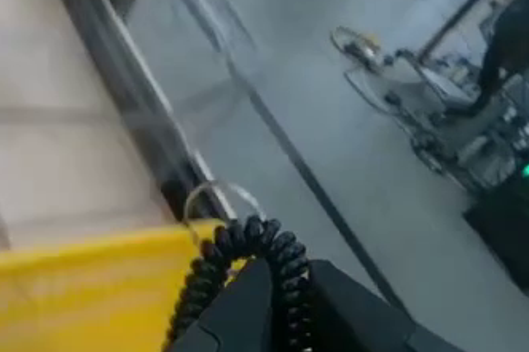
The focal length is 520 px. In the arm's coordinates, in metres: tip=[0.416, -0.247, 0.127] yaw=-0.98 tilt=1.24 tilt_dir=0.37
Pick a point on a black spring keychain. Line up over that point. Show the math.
Black spring keychain: pixel (290, 338)
Where the gripper would land: below the picture
Error right in the picture ≈ -0.001 m
Error up in the picture ≈ -0.015 m (measured parallel to the ground, though from here the point appears above the landing spot)
Picture right, in the arm's axes = (cos(yaw), sin(yaw)) = (cos(-0.98), sin(-0.98)) = (0.557, -0.830)
Picture up, in the arm's axes = (-sin(yaw), cos(yaw)) = (0.830, 0.557)
Move = error right × picture right + error up × picture up = -0.001 × (0.557, -0.830) + (-0.015) × (0.830, 0.557) = (-0.013, -0.008) m
Goal = tip + move = (0.416, -0.247) + (-0.013, -0.008) = (0.403, -0.255) m
Distance to move = √((-0.013)² + (-0.008)²) = 0.015 m
Lined up already (within 0.02 m)? 0.015 < 0.02, so yes
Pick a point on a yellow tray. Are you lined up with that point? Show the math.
Yellow tray: pixel (0, 320)
Where the gripper would land: below the picture
Error right in the picture ≈ -0.043 m
Error up in the picture ≈ 0.036 m
Picture right, in the arm's axes = (cos(yaw), sin(yaw)) = (cos(-0.98), sin(-0.98)) = (0.557, -0.830)
Picture up, in the arm's axes = (-sin(yaw), cos(yaw)) = (0.830, 0.557)
Move = error right × picture right + error up × picture up = -0.043 × (0.557, -0.830) + 0.036 × (0.830, 0.557) = (0.006, 0.056) m
Goal = tip + move = (0.416, -0.247) + (0.006, 0.056) = (0.422, -0.191) m
Distance to move = √(0.006² + 0.056²) = 0.056 m
Lined up (within 0.02 m)? 0.056 ≥ 0.02, so no
